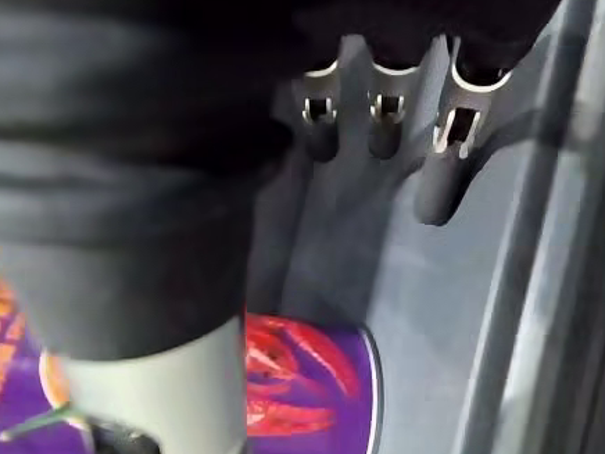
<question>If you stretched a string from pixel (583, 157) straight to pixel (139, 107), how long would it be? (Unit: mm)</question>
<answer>107 mm or so.</answer>
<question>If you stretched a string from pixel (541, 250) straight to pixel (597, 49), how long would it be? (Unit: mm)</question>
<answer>54 mm or so.</answer>
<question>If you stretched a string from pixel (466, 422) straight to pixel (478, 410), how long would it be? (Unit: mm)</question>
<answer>5 mm or so.</answer>
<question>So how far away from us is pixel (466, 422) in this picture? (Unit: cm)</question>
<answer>The camera is 10.5 cm from pixel (466, 422).</answer>
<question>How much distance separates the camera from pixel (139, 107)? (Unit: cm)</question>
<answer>4.7 cm from the camera.</answer>
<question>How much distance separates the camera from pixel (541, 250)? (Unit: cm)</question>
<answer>Pixel (541, 250) sits about 10.4 cm away.</answer>
